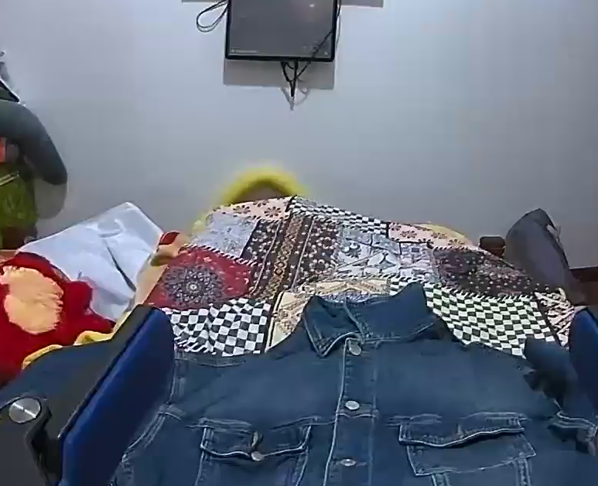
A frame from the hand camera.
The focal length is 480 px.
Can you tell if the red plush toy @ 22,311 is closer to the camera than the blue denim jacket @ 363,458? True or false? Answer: false
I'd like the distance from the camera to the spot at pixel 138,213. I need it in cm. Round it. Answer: 122 centimeters
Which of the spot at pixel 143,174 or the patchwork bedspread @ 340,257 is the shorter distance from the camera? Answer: the patchwork bedspread @ 340,257
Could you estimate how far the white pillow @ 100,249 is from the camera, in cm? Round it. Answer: 112 centimeters
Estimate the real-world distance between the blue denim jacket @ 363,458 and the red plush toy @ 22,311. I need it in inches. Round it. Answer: 23 inches
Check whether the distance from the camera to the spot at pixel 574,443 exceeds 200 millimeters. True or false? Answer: true
